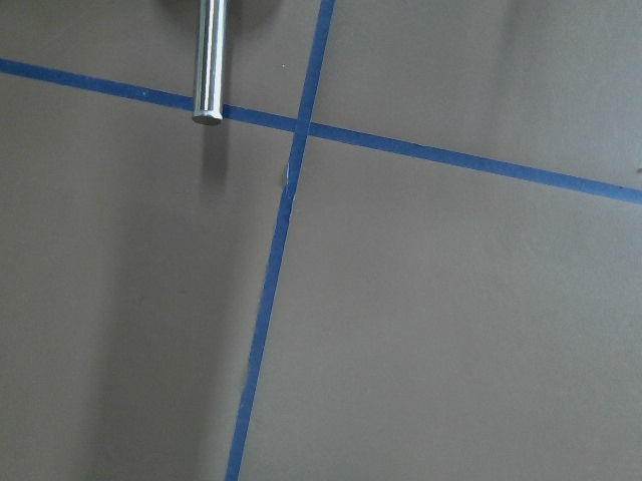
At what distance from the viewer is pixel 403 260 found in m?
0.350

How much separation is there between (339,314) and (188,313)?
0.372 ft

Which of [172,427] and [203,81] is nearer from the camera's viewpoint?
[203,81]

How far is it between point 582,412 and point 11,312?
439 millimetres

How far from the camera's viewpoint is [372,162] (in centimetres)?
34.6

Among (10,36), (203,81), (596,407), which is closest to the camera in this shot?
(203,81)

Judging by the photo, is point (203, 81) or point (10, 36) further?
point (10, 36)

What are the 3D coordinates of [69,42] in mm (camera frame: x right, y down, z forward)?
(-184, -143, 337)

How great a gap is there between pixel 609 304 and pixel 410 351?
0.157m

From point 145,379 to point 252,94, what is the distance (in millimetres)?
227

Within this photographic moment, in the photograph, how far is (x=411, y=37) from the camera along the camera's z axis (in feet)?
1.126

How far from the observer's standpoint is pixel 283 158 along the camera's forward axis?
1.129 ft

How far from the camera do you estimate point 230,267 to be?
346 mm

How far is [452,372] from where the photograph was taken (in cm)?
35.4

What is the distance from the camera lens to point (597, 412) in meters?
0.358

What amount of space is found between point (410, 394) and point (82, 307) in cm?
25.5

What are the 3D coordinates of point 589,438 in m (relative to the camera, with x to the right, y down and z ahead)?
(0.207, 0.155, 0.359)

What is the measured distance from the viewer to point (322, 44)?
13.45 inches

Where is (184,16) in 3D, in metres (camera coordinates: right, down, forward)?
(-0.101, -0.163, 0.338)

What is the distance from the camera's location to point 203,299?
34.7 cm

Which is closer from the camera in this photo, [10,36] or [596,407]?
[10,36]

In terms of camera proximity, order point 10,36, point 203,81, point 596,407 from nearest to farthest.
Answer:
1. point 203,81
2. point 10,36
3. point 596,407

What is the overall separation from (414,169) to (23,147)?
0.288 meters
